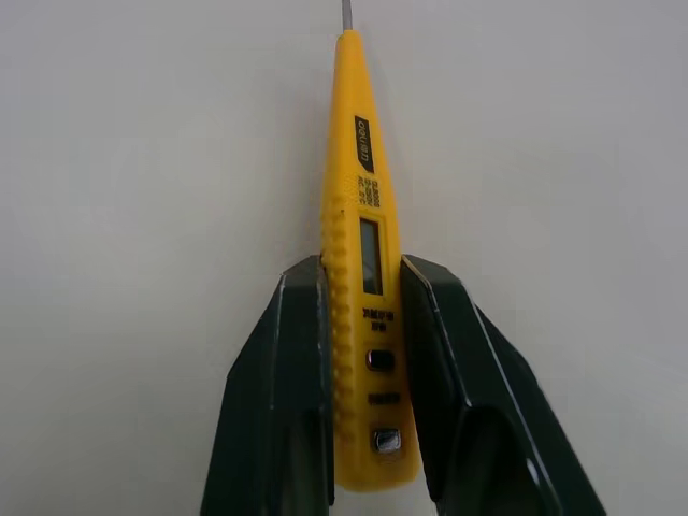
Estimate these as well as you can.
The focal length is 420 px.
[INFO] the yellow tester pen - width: 0.017 m
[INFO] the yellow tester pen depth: 0.080 m
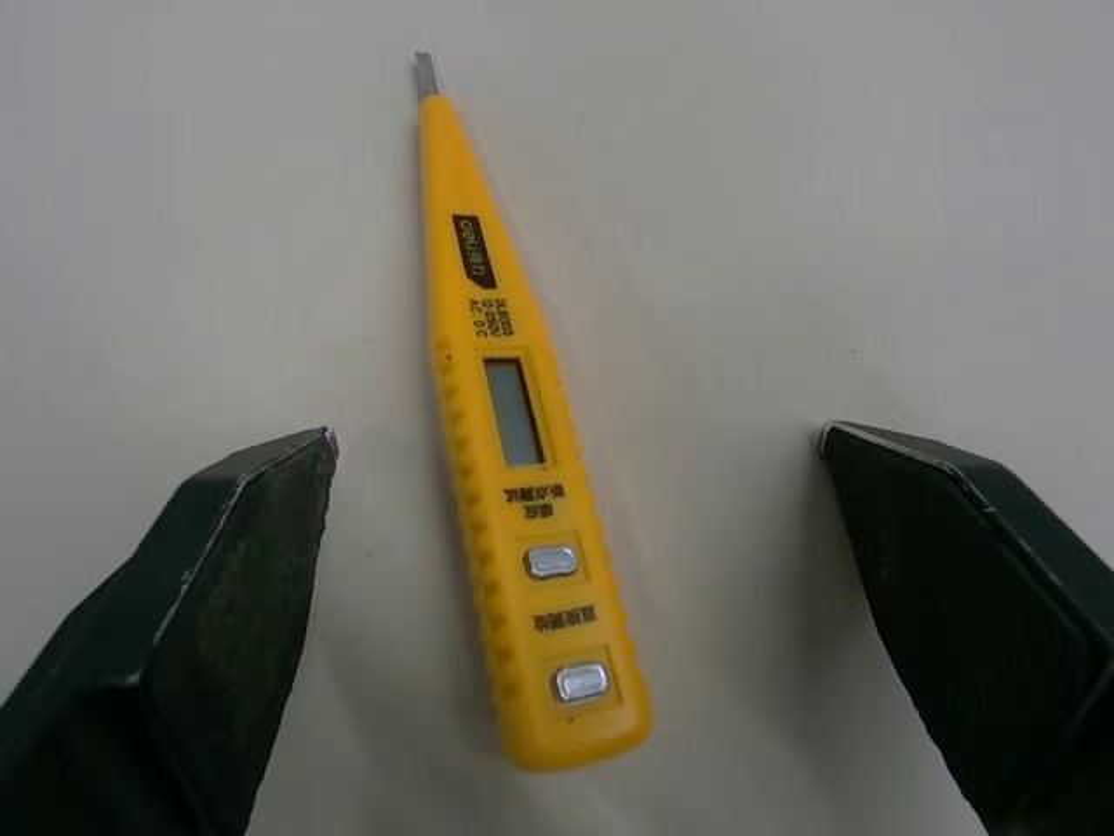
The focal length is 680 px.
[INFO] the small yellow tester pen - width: 0.017 m
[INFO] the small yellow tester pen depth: 0.088 m
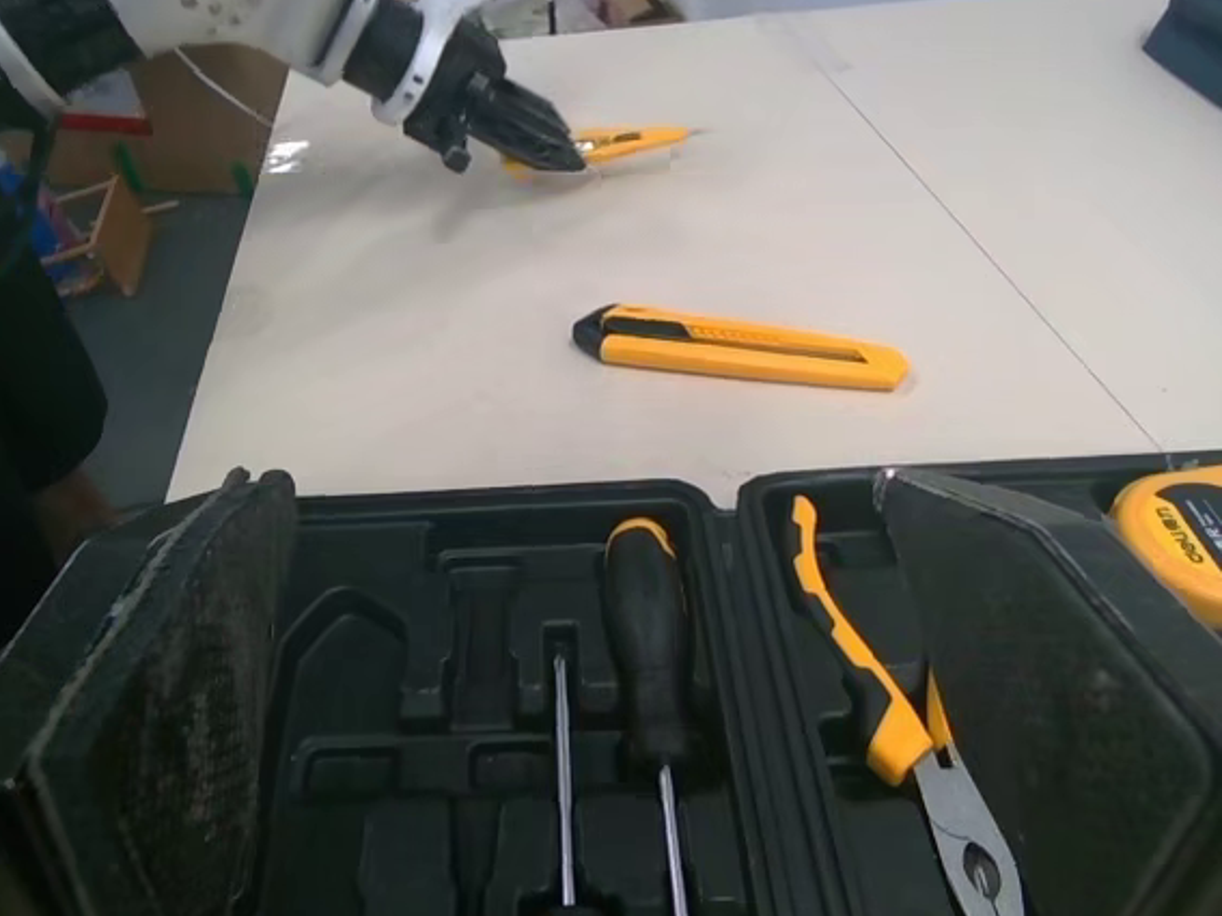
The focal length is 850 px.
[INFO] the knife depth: 0.374 m
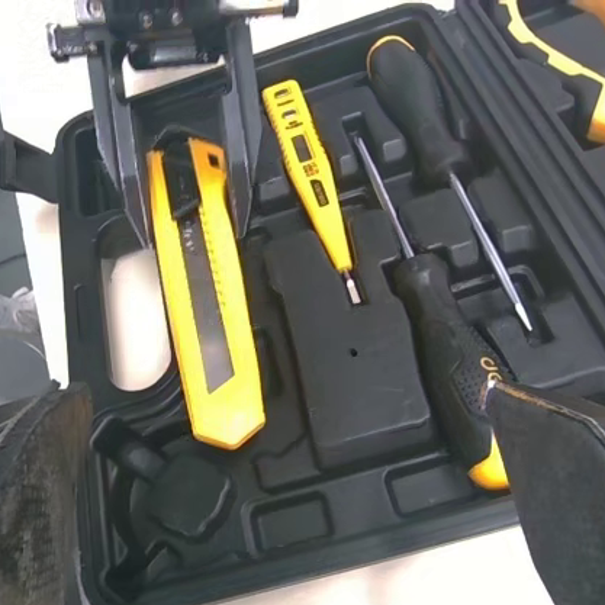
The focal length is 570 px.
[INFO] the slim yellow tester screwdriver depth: 0.245 m
